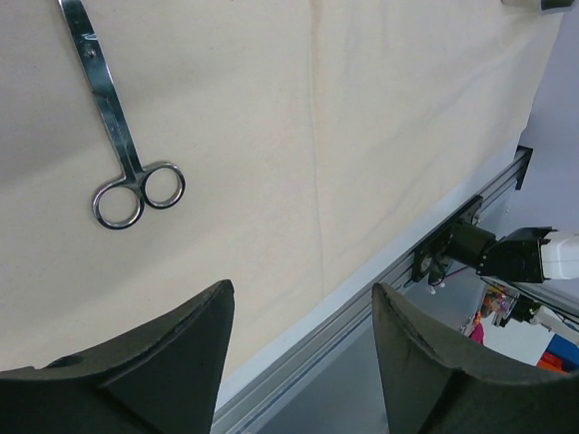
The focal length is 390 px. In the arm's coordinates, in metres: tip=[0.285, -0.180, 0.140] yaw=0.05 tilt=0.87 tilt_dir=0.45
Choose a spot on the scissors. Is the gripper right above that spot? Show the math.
Scissors: at (134, 177)
Going straight down, the gripper lands at: (149, 190)
Offset right in the picture: about -0.007 m
Offset up in the picture: about 0.011 m
Picture right, in the arm's axes = (cos(yaw), sin(yaw)) = (cos(0.05), sin(0.05)) = (0.999, 0.050)
Picture up, in the arm's axes = (-sin(yaw), cos(yaw)) = (-0.050, 0.999)
Move = offset right * picture right + offset up * picture up = -0.007 * (0.999, 0.050) + 0.011 * (-0.050, 0.999) = (-0.008, 0.011) m
Goal = tip + move = (0.285, -0.180) + (-0.008, 0.011) = (0.277, -0.169) m
Distance to move = sqrt((-0.008)^2 + 0.011^2) = 0.014 m
Lined up (within 0.02 m)? 0.014 < 0.02, so yes
